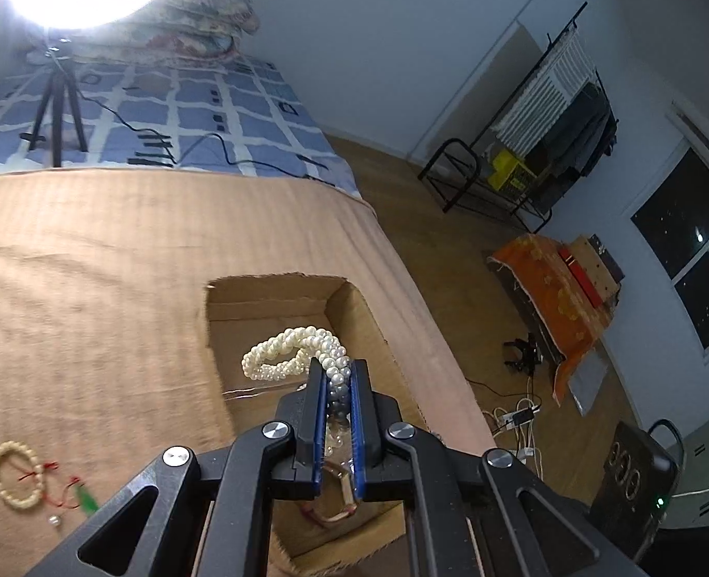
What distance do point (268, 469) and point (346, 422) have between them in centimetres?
4.8

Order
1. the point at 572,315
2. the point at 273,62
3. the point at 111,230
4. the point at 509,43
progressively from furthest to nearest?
the point at 509,43
the point at 572,315
the point at 273,62
the point at 111,230

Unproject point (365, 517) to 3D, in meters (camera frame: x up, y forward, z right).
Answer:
(-0.221, 0.251, 0.014)

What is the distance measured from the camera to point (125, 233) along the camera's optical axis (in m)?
0.30

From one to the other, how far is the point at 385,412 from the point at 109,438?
24.3 centimetres

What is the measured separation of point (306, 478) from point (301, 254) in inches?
15.46

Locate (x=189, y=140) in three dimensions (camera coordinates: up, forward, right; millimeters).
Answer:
(277, 493, -303)

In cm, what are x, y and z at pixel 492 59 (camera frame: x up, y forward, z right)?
(148.3, 154.9, 92.6)

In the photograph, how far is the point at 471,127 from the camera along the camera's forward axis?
2.03 meters

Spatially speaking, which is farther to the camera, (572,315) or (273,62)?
(572,315)

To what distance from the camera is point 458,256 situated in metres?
1.53

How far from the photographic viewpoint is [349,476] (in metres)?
0.25

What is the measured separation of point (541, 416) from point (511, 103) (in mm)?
1630

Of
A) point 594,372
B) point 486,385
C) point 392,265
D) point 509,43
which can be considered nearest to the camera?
point 392,265

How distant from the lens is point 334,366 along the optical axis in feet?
0.39

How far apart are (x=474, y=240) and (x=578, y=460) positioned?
1352 mm

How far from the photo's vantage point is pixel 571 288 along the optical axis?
4.568 feet

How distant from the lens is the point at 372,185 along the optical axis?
1.55 m

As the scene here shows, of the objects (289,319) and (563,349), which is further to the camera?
(563,349)

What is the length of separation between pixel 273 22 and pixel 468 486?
63.39 inches

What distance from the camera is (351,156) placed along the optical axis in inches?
65.57

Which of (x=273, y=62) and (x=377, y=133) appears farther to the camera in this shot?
(x=377, y=133)

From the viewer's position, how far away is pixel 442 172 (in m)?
2.24
